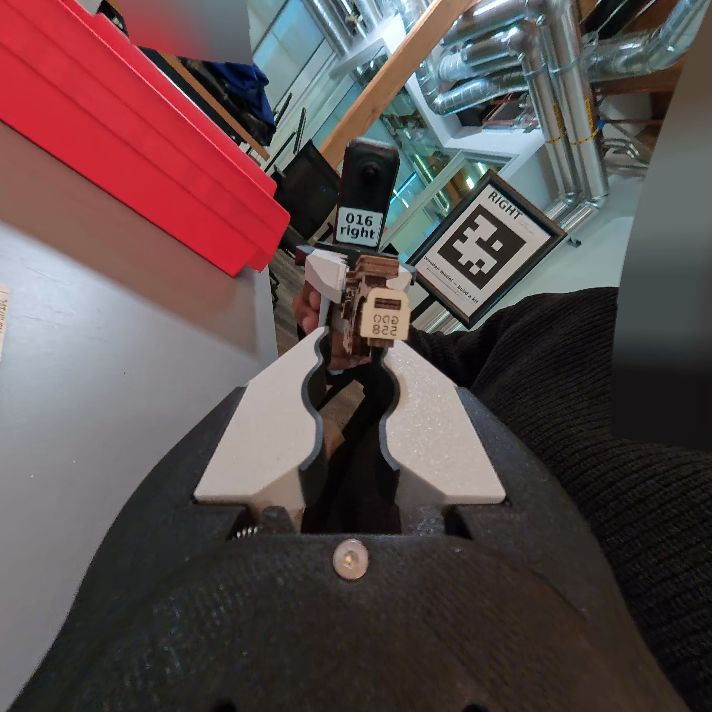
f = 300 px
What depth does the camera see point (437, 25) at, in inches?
About 85.3 inches.
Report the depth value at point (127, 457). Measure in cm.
About 13.7 centimetres.
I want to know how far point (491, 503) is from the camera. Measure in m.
About 0.063 metres.
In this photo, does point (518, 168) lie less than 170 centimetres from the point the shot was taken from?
No.
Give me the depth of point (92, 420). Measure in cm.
About 13.7 centimetres.
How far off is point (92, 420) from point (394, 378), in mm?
About 140 millimetres.
